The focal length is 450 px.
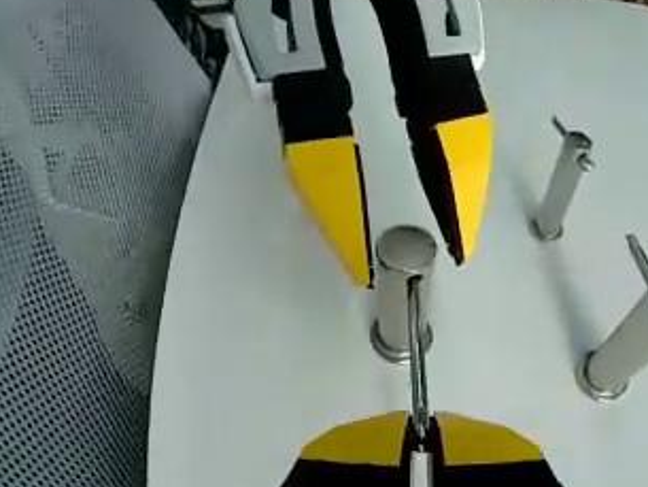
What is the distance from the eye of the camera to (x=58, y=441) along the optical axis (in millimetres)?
164

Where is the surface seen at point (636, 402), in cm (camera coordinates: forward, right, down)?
(15.2, 13.2, 7.3)

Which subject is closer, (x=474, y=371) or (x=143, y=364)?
(x=474, y=371)

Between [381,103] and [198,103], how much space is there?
0.14 metres

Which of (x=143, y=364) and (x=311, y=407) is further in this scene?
(x=143, y=364)

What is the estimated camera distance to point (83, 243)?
217mm

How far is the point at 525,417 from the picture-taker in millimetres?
159

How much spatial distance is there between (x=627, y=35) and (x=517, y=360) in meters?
0.43

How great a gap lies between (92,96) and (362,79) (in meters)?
0.20

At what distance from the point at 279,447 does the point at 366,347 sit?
5.7 cm

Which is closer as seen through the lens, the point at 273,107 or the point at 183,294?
the point at 183,294

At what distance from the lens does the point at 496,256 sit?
0.21 metres

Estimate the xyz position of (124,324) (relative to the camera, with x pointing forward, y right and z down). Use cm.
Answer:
(22.5, -10.9, 4.4)

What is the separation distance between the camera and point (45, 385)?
0.17 m

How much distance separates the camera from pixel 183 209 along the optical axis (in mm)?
254

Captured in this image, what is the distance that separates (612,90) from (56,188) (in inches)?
16.04

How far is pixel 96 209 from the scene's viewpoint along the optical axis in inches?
9.09

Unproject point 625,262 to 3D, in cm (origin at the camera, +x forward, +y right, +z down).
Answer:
(19.8, 15.8, 1.2)

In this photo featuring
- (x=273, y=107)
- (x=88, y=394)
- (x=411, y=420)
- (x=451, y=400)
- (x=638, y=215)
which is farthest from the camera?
(x=273, y=107)

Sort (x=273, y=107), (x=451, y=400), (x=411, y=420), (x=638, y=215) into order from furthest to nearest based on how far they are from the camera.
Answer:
(x=273, y=107)
(x=638, y=215)
(x=451, y=400)
(x=411, y=420)

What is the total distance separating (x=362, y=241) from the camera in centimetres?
13.5

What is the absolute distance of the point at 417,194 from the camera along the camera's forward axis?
0.801 ft
